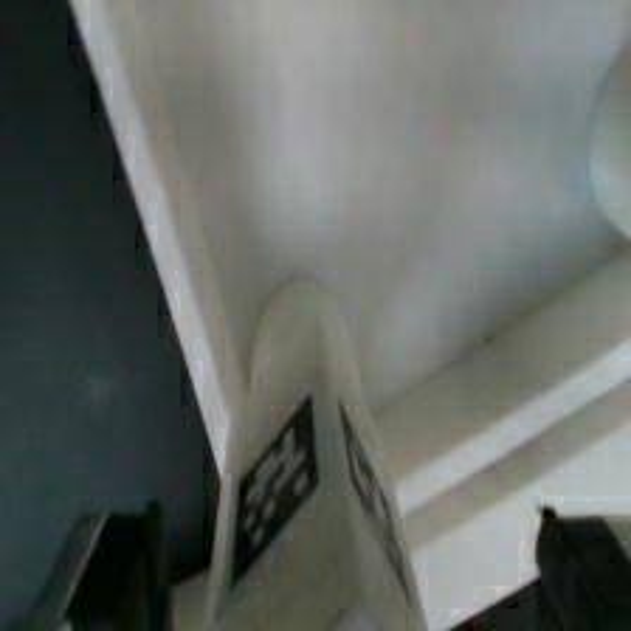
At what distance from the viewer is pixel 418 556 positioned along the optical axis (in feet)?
0.444

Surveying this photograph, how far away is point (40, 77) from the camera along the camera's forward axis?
0.127m

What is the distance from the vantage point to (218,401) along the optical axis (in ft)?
0.392

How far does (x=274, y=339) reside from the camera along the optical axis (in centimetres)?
13.0

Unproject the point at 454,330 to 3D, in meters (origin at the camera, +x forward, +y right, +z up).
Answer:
(0.148, 0.045, -0.004)

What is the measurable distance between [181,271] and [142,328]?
1.54 inches

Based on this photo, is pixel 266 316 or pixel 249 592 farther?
pixel 266 316

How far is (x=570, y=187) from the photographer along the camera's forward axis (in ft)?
0.466

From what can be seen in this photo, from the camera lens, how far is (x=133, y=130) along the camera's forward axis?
10.6cm

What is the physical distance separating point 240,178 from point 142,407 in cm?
5.6

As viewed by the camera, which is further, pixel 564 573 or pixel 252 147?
pixel 252 147

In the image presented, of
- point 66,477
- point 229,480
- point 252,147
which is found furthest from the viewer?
point 66,477

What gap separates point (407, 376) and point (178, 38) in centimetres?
9.2

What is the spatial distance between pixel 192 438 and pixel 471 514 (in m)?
0.092

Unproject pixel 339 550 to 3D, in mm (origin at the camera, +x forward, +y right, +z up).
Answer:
(70, 3, -21)

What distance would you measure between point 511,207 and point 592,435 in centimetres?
4.5

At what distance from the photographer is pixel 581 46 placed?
134mm

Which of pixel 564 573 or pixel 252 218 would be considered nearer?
pixel 564 573

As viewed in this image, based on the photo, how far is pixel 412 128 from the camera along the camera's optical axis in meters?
0.135

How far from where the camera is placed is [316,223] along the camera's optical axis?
138 millimetres

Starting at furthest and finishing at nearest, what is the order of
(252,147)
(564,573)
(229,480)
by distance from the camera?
(252,147) → (229,480) → (564,573)

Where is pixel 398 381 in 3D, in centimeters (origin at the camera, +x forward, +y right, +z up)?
(15.0, 2.6, -1.4)

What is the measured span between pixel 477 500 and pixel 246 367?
0.246ft
